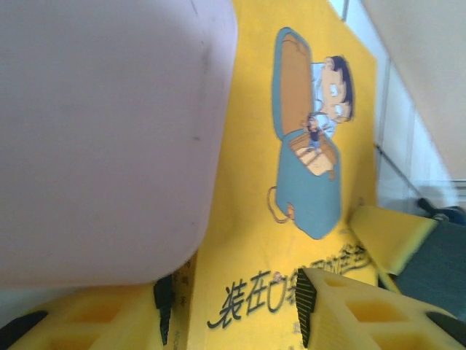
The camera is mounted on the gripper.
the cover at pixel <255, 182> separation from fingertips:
4 centimetres
